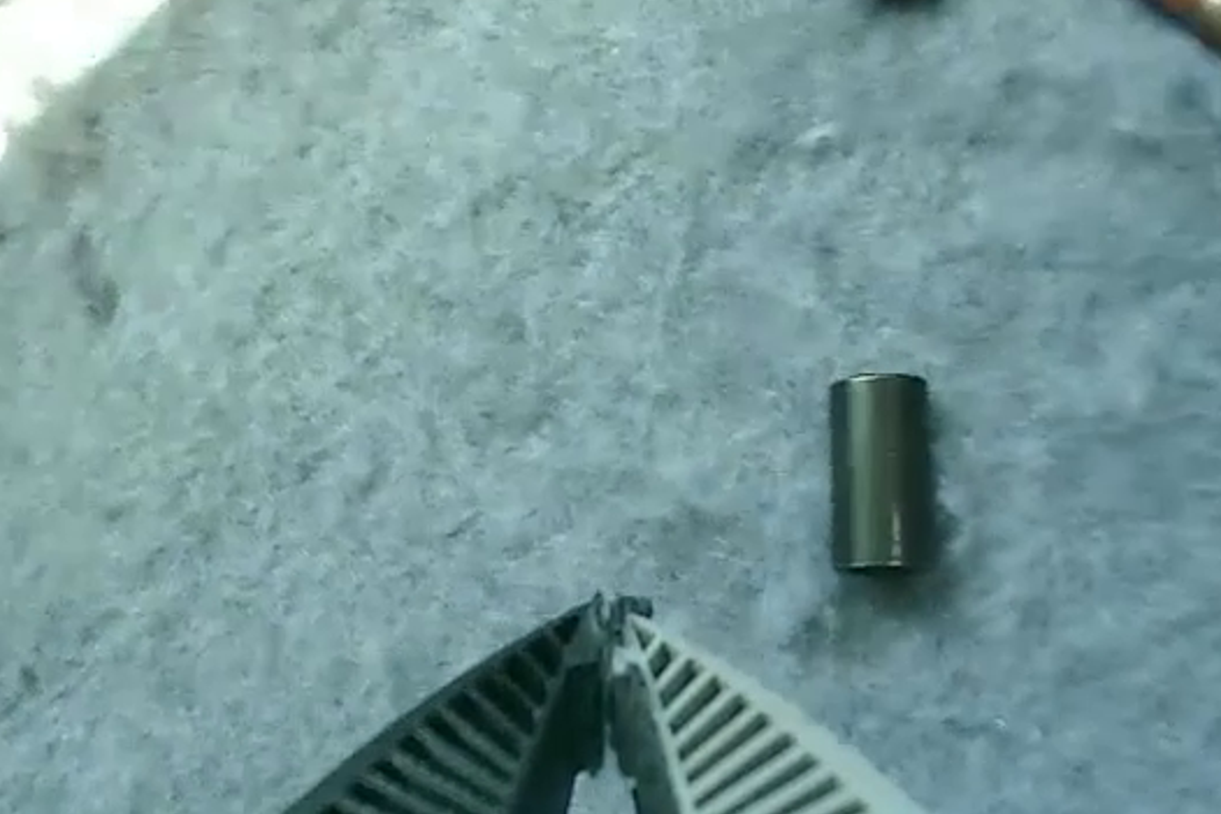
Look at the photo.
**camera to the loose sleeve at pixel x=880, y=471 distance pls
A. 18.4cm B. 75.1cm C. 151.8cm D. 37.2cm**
A. 18.4cm

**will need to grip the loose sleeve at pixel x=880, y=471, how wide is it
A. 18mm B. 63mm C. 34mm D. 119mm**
A. 18mm

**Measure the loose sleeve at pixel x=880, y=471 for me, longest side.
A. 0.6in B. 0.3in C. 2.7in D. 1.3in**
D. 1.3in

